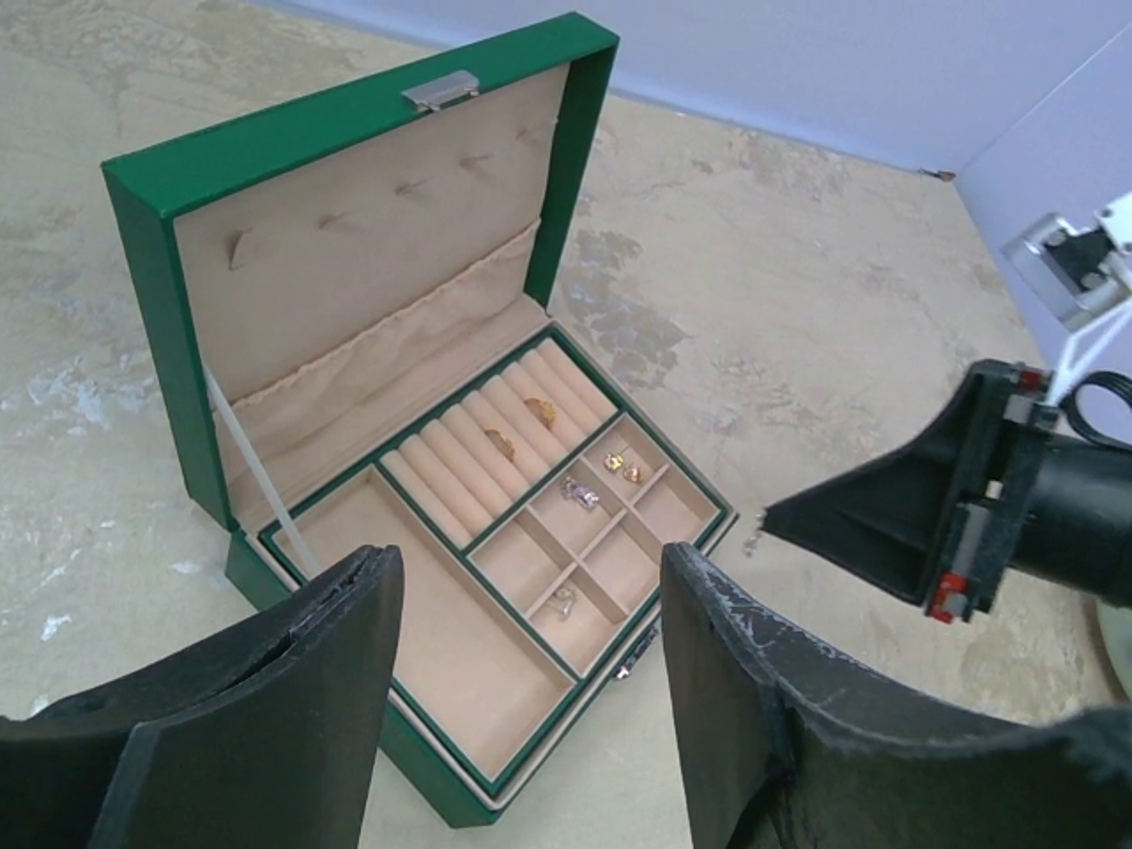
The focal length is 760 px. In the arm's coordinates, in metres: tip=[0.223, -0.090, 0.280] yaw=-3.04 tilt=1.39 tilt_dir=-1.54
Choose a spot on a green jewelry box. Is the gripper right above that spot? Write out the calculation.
Green jewelry box: pixel (398, 414)
Spot straight below the gripper: (323, 753)
Offset right in the picture ≈ 0.004 m
Offset up in the picture ≈ 0.156 m
Picture right, in the arm's axes = (cos(yaw), sin(yaw)) = (cos(-3.04), sin(-3.04)) = (-0.995, -0.101)
Picture up, in the arm's axes = (-sin(yaw), cos(yaw)) = (0.101, -0.995)
Move = offset right × picture right + offset up × picture up = 0.004 × (-0.995, -0.101) + 0.156 × (0.101, -0.995) = (0.012, -0.156) m
Goal = tip + move = (0.223, -0.090) + (0.012, -0.156) = (0.235, -0.246) m
Distance to move = √(0.012² + (-0.156)²) = 0.156 m
Lined up (within 0.02 m)? 0.156 ≥ 0.02, so no
